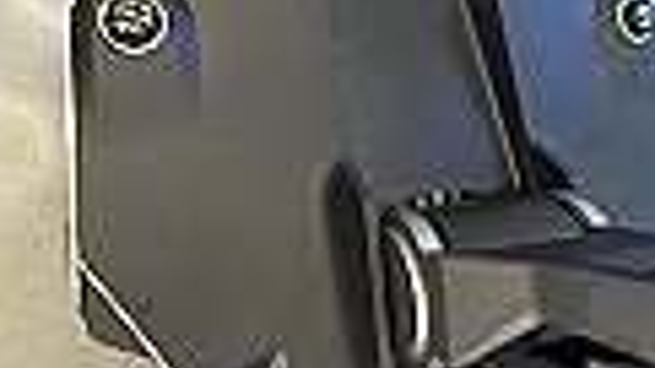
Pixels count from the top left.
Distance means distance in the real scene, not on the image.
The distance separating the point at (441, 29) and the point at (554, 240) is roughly 28.1 cm.
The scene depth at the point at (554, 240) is 37.3 cm.
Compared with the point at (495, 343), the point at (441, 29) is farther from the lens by 22.1 cm.
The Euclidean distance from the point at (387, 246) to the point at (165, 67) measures 24.1 cm.
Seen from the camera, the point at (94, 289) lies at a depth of 40.7 cm.
